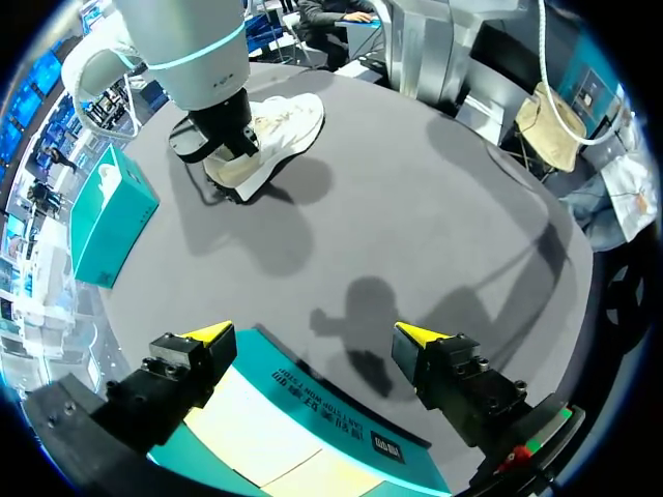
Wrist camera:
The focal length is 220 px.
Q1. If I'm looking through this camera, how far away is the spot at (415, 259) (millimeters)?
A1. 322

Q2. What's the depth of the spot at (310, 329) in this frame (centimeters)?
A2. 31.2

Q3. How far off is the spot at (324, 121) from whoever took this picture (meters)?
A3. 0.432

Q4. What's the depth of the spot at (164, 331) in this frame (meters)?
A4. 0.337

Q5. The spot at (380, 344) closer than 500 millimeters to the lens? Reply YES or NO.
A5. YES.

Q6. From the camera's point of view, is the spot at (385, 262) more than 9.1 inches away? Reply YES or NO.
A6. YES.

